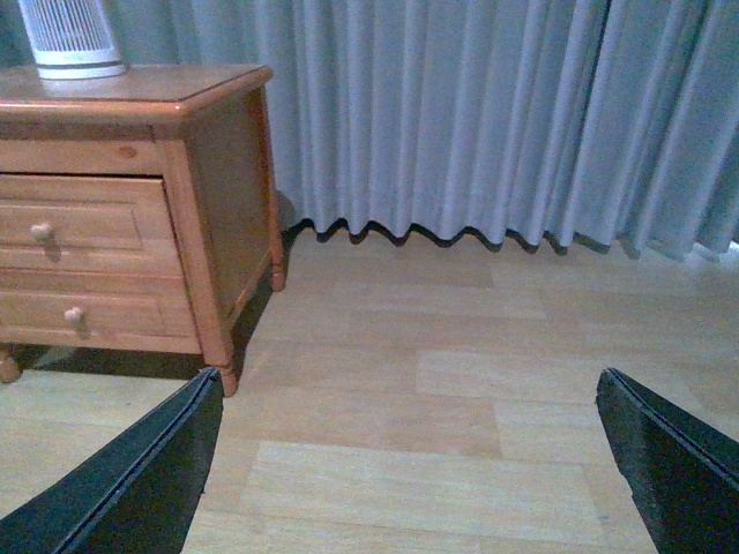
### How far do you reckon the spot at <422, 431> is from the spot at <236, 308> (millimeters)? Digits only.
378

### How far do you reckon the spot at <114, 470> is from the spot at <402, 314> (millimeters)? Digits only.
978

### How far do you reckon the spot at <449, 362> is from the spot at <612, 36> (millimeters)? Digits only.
731

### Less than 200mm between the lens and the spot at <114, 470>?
yes

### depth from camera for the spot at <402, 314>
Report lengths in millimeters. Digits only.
1040

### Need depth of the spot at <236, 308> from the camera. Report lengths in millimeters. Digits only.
795

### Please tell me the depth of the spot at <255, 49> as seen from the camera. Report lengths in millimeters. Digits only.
1015

